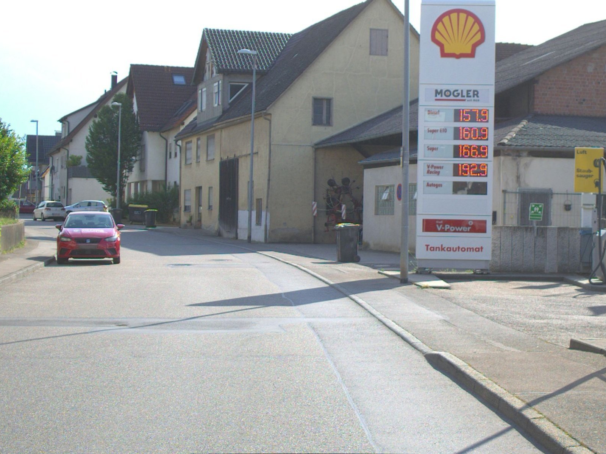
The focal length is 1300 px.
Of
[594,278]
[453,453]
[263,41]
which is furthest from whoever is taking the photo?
[263,41]

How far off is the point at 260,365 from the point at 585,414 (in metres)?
4.79

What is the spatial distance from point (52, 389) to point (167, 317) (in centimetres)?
776

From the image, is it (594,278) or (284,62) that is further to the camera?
(284,62)

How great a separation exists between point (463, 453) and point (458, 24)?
21769 mm

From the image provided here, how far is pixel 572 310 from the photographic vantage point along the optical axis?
20014 millimetres

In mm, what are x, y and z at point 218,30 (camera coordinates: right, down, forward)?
(-4481, -10366, 68846)

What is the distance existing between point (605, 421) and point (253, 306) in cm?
1263

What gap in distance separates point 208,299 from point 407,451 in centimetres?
1391

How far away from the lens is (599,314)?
19.2 meters

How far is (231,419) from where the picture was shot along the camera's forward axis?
9624mm

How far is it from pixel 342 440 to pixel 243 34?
2410 inches

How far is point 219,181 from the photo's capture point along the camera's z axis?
227ft

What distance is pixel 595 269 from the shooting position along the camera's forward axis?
2918 cm

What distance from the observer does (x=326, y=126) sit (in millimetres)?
56561

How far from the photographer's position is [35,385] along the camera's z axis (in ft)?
37.6

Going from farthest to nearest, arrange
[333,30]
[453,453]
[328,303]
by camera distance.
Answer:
1. [333,30]
2. [328,303]
3. [453,453]

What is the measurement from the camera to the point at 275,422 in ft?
30.9

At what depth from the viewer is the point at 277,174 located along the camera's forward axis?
5709 centimetres

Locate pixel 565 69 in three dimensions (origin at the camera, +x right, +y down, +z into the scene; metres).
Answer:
(9.13, -5.43, 45.18)

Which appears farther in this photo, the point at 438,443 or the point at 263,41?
the point at 263,41

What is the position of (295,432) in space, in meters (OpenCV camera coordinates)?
(-0.05, 1.42, 9.06)

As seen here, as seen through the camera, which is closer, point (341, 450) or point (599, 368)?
point (341, 450)
